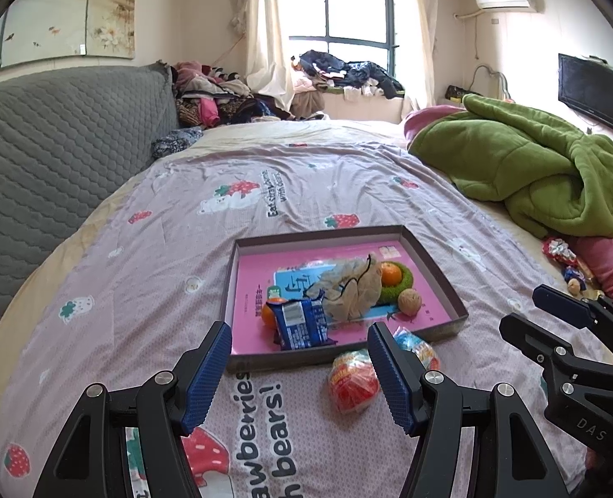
Q: In this image, is the surface at x=227, y=328 over 2 inches away from the camera? (Y/N)
A: Y
Q: Let me check the distance from the shallow box at x=429, y=263 to the surface at x=386, y=68.
A: The straight-line distance between the shallow box at x=429, y=263 and the surface at x=386, y=68 is 141.8 inches.
Q: which is nearer, the shallow box at x=429, y=263 or the surface at x=153, y=383
A: The shallow box at x=429, y=263 and the surface at x=153, y=383 differ in depth, and the closer of them is the surface at x=153, y=383.
Q: Can you tell me whether the surface at x=386, y=68 or the surface at x=346, y=167 is closer to the camera?
A: Between the surface at x=386, y=68 and the surface at x=346, y=167, the one that comes first in depth is the surface at x=346, y=167.
